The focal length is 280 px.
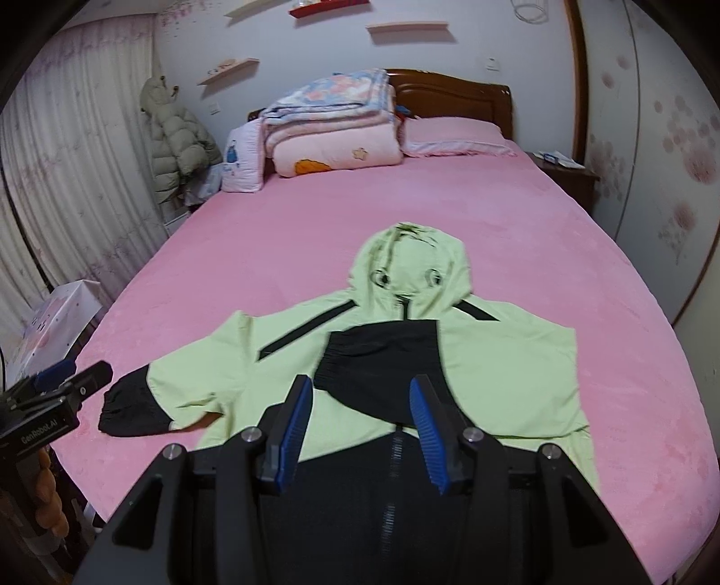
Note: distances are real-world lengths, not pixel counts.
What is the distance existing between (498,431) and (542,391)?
0.088m

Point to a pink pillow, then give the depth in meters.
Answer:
(450,134), 1.194 meters

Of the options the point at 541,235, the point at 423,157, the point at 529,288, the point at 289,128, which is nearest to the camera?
the point at 529,288

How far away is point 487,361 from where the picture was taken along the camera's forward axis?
37.7cm

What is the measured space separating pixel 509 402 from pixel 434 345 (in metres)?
0.141

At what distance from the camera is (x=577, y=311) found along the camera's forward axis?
0.415 m

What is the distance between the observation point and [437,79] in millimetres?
1179

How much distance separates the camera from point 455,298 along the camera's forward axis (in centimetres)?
46.3

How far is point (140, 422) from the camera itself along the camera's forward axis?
1.178ft

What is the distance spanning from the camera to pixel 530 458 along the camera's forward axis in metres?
0.065

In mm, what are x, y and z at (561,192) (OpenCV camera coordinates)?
(789, -466, 806)

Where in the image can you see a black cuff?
(131,410)

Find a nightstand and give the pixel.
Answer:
[567, 171]

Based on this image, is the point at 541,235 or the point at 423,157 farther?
the point at 423,157

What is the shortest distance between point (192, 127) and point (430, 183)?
1611 millimetres

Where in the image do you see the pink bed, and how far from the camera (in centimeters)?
(450,216), 72.5 centimeters

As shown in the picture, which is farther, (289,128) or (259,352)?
(289,128)

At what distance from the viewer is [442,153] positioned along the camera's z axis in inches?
47.00

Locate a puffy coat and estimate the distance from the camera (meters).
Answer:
(176, 139), 1.174 meters

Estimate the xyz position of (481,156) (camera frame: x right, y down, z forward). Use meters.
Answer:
(0.599, -0.773, 1.138)

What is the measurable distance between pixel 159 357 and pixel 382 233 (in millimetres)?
587

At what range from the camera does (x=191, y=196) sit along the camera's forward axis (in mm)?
1559

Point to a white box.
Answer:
(59, 315)
